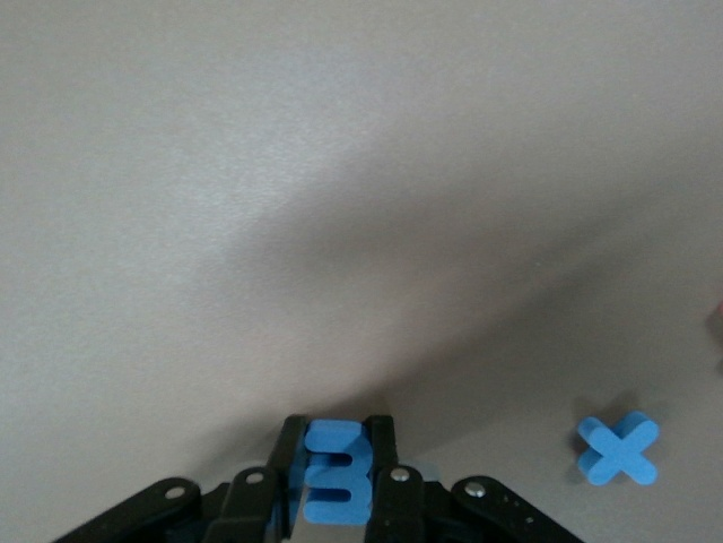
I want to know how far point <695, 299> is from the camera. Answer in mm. 150 mm.
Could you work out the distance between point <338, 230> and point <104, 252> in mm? 80 mm.
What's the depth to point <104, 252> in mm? 147 mm.
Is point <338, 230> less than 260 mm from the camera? Yes.
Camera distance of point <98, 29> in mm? 137 mm.
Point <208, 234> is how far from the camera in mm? 147 mm.
